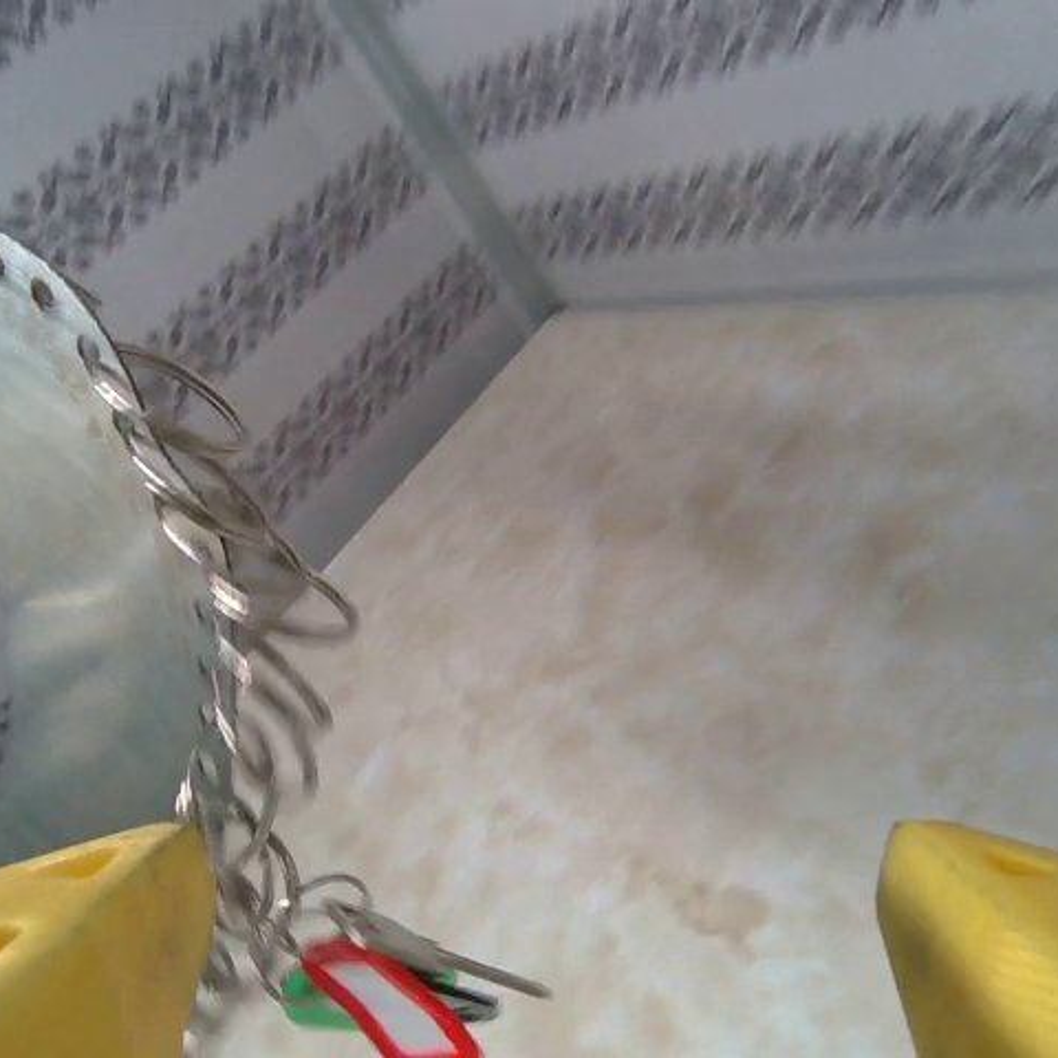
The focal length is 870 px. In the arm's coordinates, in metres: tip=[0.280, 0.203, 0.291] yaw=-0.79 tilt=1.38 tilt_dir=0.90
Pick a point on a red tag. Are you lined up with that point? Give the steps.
Red tag: at (378, 990)
Where the gripper would land if it went straight down: below the picture
Offset right in the picture ≈ -0.067 m
Offset up in the picture ≈ 0.022 m
Picture right, in the arm's axes = (cos(yaw), sin(yaw)) = (cos(-0.79), sin(-0.79)) = (0.704, -0.710)
Picture up, in the arm's axes = (-sin(yaw), cos(yaw)) = (0.710, 0.704)
Move = offset right * picture right + offset up * picture up = -0.067 * (0.704, -0.710) + 0.022 * (0.710, 0.704) = (-0.032, 0.063) m
Goal = tip + move = (0.280, 0.203) + (-0.032, 0.063) = (0.248, 0.266) m
Length of the move = sqrt((-0.032)^2 + 0.063^2) = 0.071 m
Lined up (within 0.02 m)? 0.071 >= 0.02, so no
